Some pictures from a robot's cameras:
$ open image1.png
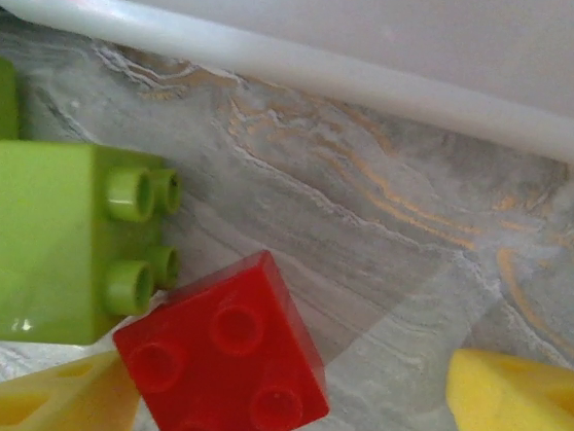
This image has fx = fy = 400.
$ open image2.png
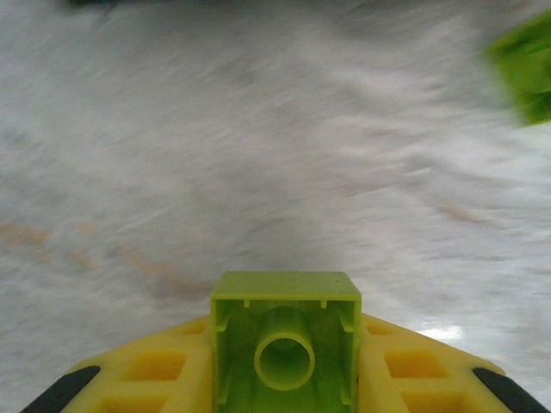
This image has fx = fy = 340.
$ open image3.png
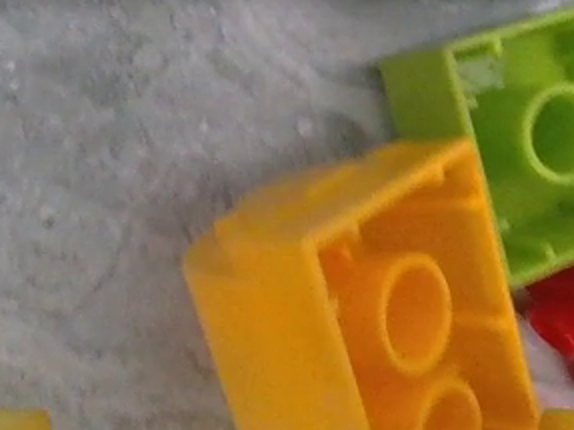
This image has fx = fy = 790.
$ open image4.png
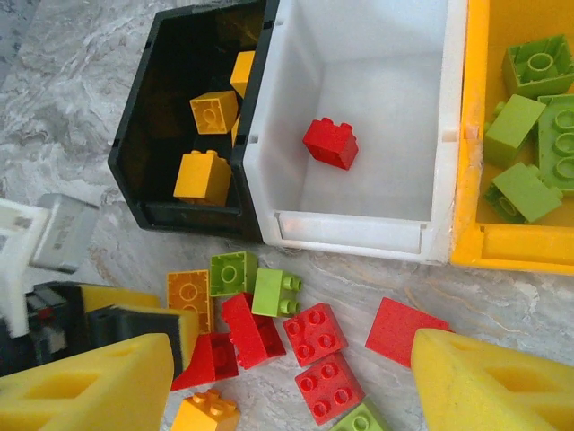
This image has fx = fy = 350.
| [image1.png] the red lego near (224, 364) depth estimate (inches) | 2.9 |
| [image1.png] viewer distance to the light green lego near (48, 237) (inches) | 2.4 |
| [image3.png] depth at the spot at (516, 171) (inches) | 4.0 |
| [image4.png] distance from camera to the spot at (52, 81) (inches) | 18.9 |
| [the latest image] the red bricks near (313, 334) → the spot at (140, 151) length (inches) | 7.8 |
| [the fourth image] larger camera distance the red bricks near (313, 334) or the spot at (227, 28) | spot at (227, 28) |
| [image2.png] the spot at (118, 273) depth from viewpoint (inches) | 4.1 |
